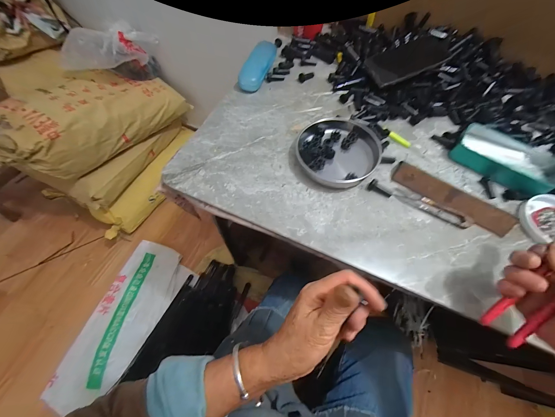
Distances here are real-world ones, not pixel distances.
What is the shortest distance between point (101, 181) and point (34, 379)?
920 millimetres

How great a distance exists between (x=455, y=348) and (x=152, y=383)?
3.211 ft

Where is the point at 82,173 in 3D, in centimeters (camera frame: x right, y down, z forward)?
(-75.7, -13.7, 91.3)

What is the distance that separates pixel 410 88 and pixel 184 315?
0.995 m

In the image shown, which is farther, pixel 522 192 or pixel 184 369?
pixel 522 192

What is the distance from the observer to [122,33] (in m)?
0.874

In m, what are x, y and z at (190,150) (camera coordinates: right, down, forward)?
(-0.157, -0.106, 0.425)

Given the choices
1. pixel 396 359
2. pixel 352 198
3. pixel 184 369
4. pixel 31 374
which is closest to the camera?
pixel 184 369

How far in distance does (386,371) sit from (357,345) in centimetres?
6.5

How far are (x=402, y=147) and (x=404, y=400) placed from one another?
1.542 feet

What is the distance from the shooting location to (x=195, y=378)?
0.241 meters

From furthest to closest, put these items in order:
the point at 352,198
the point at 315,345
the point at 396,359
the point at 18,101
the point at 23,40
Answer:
the point at 23,40, the point at 18,101, the point at 396,359, the point at 352,198, the point at 315,345

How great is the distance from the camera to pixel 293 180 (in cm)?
39.9

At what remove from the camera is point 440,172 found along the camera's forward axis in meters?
0.417

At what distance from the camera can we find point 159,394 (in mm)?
236

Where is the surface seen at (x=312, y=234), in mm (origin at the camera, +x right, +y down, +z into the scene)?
(53, 39, 356)

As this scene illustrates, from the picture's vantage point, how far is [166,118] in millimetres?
1082

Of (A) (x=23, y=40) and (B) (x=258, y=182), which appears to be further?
(A) (x=23, y=40)

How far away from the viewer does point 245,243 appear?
1.086 meters

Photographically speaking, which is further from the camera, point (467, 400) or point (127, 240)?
point (127, 240)

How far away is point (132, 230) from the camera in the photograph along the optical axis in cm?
115.2

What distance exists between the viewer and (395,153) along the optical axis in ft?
1.435

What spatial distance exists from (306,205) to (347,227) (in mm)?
73
